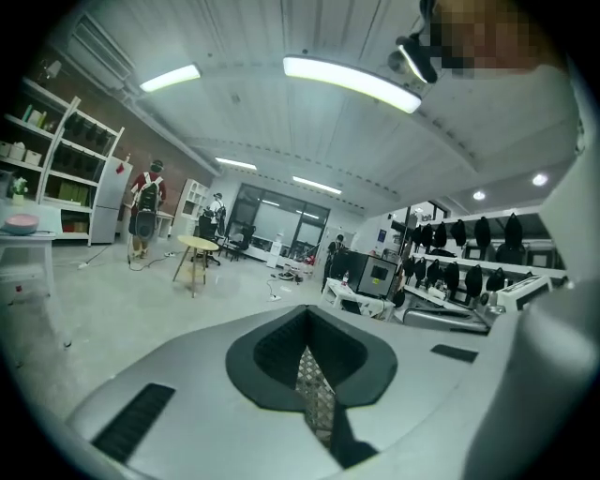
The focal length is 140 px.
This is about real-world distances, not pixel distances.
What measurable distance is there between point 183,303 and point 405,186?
424.1 centimetres

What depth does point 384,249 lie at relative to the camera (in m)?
4.771

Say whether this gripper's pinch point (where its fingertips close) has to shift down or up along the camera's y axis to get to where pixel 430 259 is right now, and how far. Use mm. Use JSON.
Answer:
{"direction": "down", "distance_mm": 191}

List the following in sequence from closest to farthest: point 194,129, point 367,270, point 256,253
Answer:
1. point 367,270
2. point 194,129
3. point 256,253

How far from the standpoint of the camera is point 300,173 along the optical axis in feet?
12.161

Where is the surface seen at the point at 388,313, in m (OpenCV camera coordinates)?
(1.115, 0.978, 1.523)

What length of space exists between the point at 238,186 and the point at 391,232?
607.5cm

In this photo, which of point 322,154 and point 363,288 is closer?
point 363,288

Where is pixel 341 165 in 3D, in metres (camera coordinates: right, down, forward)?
(0.839, -1.516, 2.724)

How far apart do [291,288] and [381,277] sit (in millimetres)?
2157

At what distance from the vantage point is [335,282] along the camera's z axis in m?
1.884

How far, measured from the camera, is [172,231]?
3525 mm

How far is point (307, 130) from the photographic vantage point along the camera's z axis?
6.652ft

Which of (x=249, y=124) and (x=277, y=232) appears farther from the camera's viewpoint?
(x=277, y=232)

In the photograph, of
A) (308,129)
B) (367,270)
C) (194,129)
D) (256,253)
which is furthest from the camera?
(256,253)

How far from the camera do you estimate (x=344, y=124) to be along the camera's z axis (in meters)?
1.662

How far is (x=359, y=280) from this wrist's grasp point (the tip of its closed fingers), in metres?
1.676

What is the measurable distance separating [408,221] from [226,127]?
266.54 inches

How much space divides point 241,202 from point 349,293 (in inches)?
187.75

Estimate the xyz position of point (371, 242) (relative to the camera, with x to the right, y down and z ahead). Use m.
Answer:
(2.507, 0.170, 4.765)

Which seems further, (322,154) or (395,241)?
(395,241)

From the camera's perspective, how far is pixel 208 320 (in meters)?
1.296

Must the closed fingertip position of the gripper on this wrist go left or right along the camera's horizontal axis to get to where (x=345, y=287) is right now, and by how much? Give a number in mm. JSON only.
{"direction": "right", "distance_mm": 561}

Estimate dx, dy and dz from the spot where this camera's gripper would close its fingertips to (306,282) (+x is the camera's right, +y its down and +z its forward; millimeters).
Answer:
(119, 1243, 3841)

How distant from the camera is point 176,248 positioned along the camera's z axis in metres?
2.853

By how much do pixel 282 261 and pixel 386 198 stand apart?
3.629 m

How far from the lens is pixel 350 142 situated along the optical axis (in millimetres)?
1981
